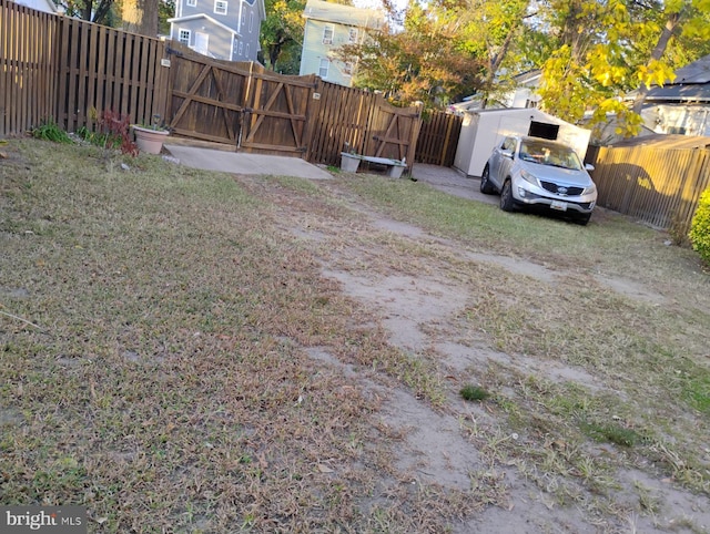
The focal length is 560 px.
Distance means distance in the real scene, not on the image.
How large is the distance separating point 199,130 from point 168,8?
4049 cm

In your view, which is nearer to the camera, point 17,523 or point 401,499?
point 17,523

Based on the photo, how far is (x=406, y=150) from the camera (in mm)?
16781

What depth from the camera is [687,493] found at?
2975 mm

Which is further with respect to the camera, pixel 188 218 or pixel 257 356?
pixel 188 218

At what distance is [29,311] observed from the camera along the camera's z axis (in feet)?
11.8

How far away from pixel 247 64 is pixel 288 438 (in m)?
11.6

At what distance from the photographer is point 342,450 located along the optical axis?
9.36ft

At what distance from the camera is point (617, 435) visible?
11.3 ft

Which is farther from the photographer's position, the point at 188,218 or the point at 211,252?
the point at 188,218

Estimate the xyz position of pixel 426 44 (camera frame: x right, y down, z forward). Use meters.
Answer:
(2.37, -7.37, 18.67)

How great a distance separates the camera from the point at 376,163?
15.6 metres

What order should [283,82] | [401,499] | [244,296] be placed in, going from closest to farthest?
[401,499]
[244,296]
[283,82]

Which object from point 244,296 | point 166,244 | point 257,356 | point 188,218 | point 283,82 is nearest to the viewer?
point 257,356

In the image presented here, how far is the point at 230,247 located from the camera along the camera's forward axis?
578 centimetres

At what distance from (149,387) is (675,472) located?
2.94 meters

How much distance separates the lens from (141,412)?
283 centimetres

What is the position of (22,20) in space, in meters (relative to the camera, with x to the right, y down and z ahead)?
(-5.04, -3.74, 8.55)

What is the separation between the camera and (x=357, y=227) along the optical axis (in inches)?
324

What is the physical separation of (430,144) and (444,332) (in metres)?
19.1

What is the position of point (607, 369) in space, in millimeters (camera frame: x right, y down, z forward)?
(1992, 810, 4449)

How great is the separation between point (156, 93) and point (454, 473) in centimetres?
1064

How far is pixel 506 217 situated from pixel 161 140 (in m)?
6.95
